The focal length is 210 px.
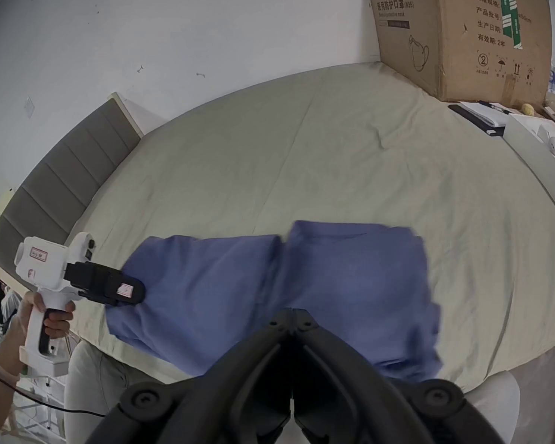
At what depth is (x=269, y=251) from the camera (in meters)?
0.256

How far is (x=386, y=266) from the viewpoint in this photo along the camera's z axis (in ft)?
0.616

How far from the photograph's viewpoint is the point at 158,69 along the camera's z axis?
865mm

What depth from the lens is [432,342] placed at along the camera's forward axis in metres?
0.133

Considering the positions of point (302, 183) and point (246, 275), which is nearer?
point (246, 275)

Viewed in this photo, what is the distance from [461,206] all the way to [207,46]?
3.941 feet

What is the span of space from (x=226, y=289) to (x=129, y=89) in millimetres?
1416

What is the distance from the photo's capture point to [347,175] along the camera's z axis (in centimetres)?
31.9

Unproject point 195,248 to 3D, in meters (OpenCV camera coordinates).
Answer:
(-0.121, 0.038, 0.298)

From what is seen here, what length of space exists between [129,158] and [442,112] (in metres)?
1.294

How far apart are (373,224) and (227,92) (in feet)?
3.626

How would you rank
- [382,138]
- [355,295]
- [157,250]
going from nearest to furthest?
[355,295] < [157,250] < [382,138]

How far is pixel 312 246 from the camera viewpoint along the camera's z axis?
0.797ft

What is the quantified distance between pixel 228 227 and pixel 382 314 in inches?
9.86

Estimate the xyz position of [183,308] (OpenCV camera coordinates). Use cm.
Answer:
(-11.5, 10.4, 23.0)

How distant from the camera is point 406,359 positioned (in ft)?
0.434

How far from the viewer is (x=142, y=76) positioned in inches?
34.72

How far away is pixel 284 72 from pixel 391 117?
75.4 centimetres

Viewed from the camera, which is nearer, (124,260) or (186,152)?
(124,260)

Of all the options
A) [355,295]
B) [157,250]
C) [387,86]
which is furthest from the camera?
[387,86]

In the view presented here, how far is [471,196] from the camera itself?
221 mm

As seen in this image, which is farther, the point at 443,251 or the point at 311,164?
the point at 311,164

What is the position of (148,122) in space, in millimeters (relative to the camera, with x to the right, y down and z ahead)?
(-849, -644, 1124)
